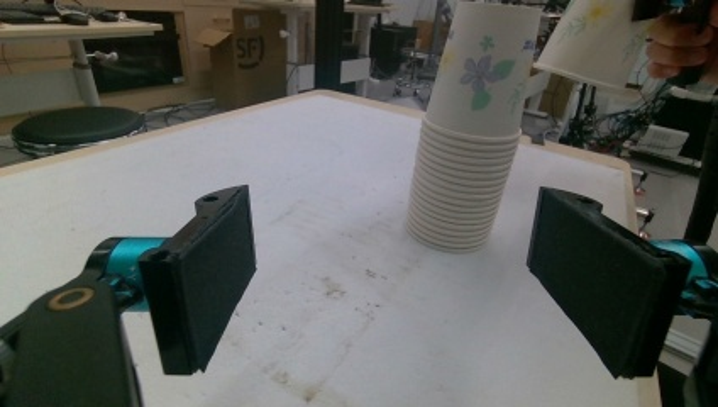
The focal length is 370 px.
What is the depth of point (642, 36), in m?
0.259
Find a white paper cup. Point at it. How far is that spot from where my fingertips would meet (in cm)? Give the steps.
Where the fingertips would meet: at (390, 227), depth ≈ 11.4 cm
White paper cup: at (474, 105), depth ≈ 23.8 cm
Ahead = object depth − fingertip depth = 23.8 − 11.4 = 12.4 cm
Right of the fingertips ≈ 6.6 cm
Down from the fingertips ≈ -7.1 cm
Distance = √(ahead² + right² + down²) = √(12.4² + 6.6² + (-7.1)²) = 15.7 cm
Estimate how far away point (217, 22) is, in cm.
256.8
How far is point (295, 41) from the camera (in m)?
2.147
